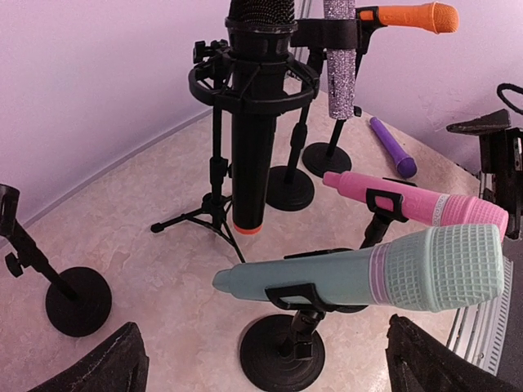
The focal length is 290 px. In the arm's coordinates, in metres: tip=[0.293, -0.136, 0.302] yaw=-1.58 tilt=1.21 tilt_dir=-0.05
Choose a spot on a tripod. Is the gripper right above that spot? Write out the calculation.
Tripod: at (216, 204)
Spot straight below the gripper: below the image
Gap right in the image ~ -0.045 m
Gap up in the image ~ 0.252 m
Image right, in the arm's axes = (cos(yaw), sin(yaw)) = (cos(-1.58), sin(-1.58)) = (-0.009, -1.000)
Image up, in the arm's axes = (-sin(yaw), cos(yaw)) = (1.000, -0.009)
Move = gap right * image right + gap up * image up = -0.045 * (-0.009, -1.000) + 0.252 * (1.000, -0.009) = (0.252, 0.043) m
Goal = tip + move = (0.293, -0.136) + (0.252, 0.043) = (0.545, -0.093) m
Length of the move = sqrt(0.252**2 + 0.043**2) = 0.256 m
Lined up (within 0.02 m)? 0.256 >= 0.02, so no
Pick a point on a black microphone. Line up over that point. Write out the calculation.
Black microphone: at (260, 24)
Spot straight below the gripper: below the image
Gap right in the image ~ -0.006 m
Gap up in the image ~ 0.158 m
Image right, in the arm's axes = (cos(yaw), sin(yaw)) = (cos(-1.58), sin(-1.58)) = (-0.009, -1.000)
Image up, in the arm's axes = (-sin(yaw), cos(yaw)) = (1.000, -0.009)
Move = gap right * image right + gap up * image up = -0.006 * (-0.009, -1.000) + 0.158 * (1.000, -0.009) = (0.158, 0.005) m
Goal = tip + move = (0.293, -0.136) + (0.158, 0.005) = (0.451, -0.131) m
Length of the move = sqrt(0.158**2 + 0.005**2) = 0.158 m
Lined up already (within 0.02 m)? 0.158 >= 0.02, so no
